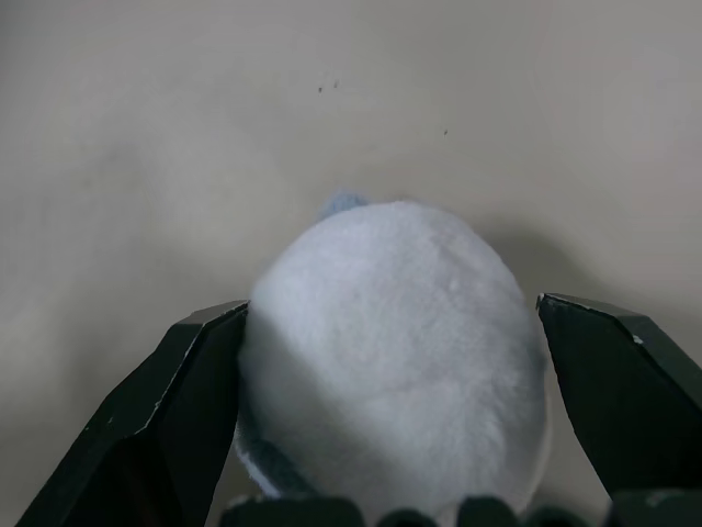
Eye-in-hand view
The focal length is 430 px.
Input: From where this photo was taken, how far away is the point at (373,262), in millimeters?
Output: 85 mm
Input: From where this photo was taken, how far away is the point at (510,304), in millimeters?
Output: 88 mm
Input: From where this photo was taken, how far away is the point at (566,355), in millimeters?
Output: 88 mm
Input: From where this photo was taken, how far away is the point at (221,329), in millimeters?
Output: 79 mm
